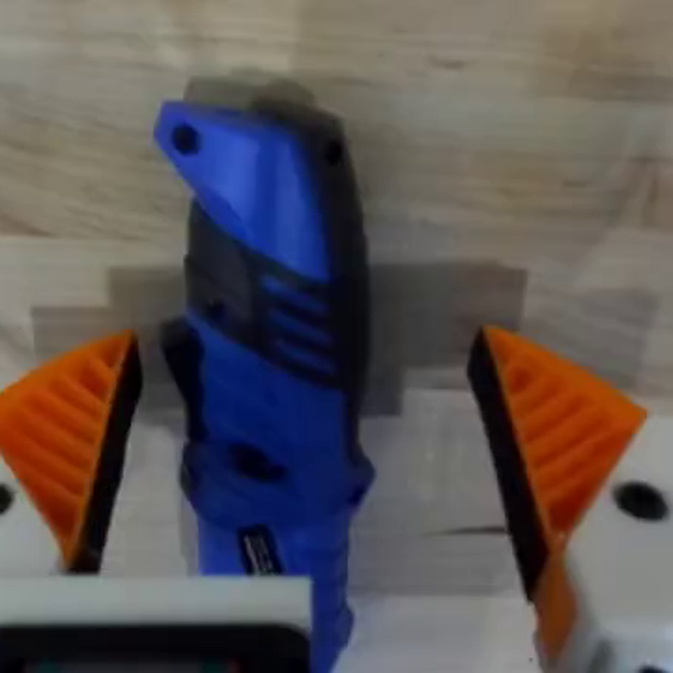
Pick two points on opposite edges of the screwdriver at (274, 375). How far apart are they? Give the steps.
Actual span ≈ 5.1 cm
Endpoints: (174, 379), (366, 373)
Span in pixels = √((366 - 174)² + (379 - 373)²) = 192 px
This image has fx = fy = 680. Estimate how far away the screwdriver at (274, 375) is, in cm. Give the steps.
Depth = focal length × actual span / span in pixels = 680 × 5.1 / 192 = 18.1 cm
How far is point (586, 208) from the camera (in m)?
0.20
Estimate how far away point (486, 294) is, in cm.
20.8
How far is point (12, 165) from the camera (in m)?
0.18
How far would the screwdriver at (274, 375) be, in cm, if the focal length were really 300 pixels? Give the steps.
Depth = focal length × actual span / span in pixels = 300 × 5.1 / 192 = 8.0 cm
